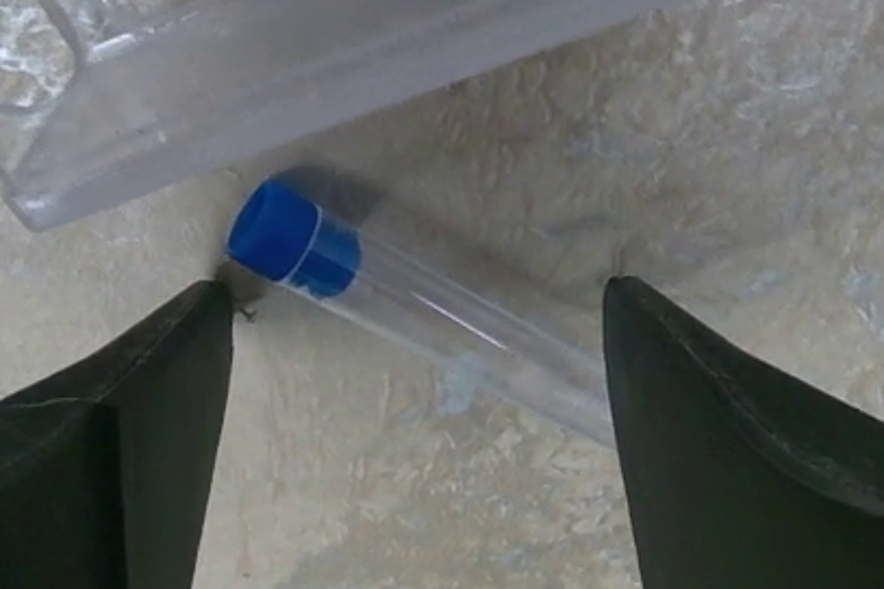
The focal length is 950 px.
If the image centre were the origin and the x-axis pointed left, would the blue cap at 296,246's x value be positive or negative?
positive
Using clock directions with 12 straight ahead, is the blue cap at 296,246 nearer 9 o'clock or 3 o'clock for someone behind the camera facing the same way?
9 o'clock
